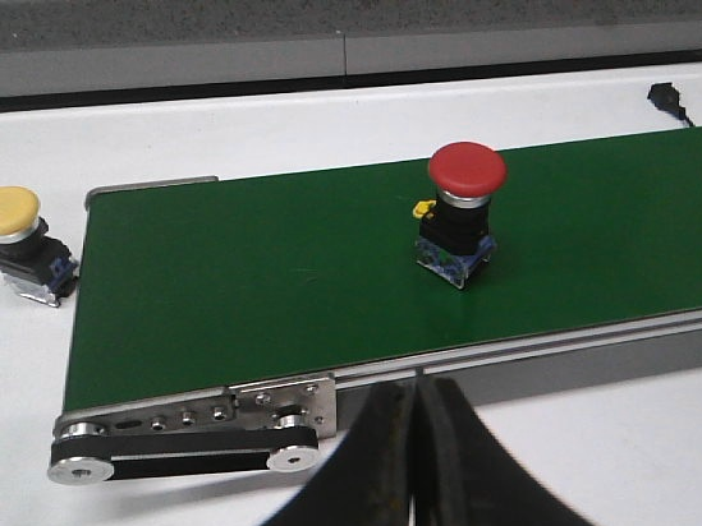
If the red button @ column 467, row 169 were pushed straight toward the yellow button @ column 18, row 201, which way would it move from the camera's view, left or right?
left
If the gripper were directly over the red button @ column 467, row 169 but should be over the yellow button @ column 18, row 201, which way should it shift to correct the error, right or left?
left
